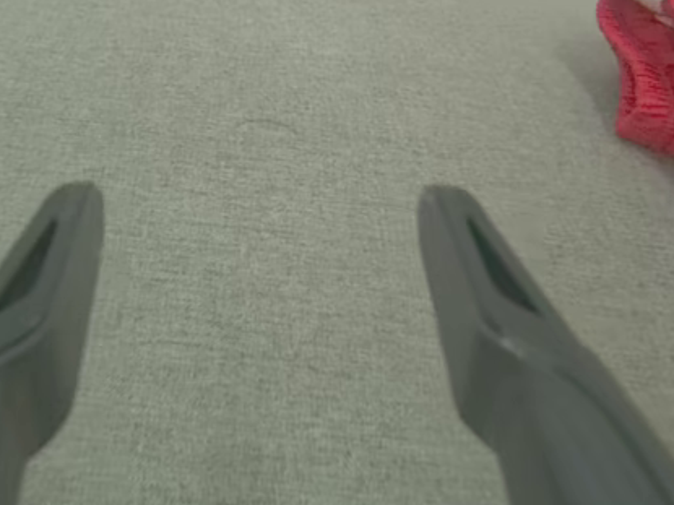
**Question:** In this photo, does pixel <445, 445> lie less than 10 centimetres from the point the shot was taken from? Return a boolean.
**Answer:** false

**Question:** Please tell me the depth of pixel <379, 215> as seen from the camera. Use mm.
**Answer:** I'd say 263 millimetres.

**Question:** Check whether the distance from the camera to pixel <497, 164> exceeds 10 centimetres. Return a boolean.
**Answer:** true

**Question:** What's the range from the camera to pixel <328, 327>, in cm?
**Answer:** Around 22.8 centimetres.

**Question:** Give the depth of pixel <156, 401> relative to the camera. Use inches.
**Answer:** Maybe 7.9 inches.

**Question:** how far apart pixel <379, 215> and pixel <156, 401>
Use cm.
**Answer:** They're about 10.0 centimetres apart.

